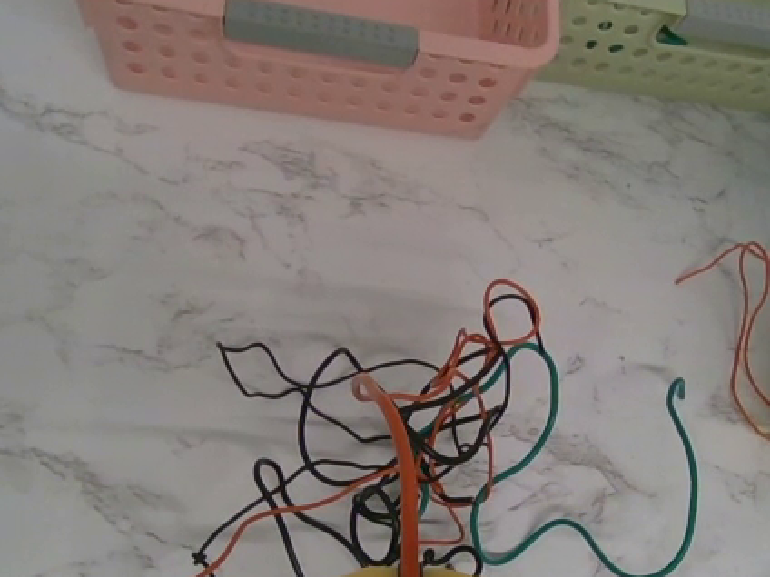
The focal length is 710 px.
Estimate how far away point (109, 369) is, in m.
0.316
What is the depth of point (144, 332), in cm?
32.3
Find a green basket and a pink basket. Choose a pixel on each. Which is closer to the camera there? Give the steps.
Green basket: at (730, 31), depth ≈ 34.7 cm
Pink basket: at (416, 44), depth ≈ 29.5 cm
Depths: 29.5 < 34.7
Closer: pink basket
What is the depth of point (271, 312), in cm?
34.0
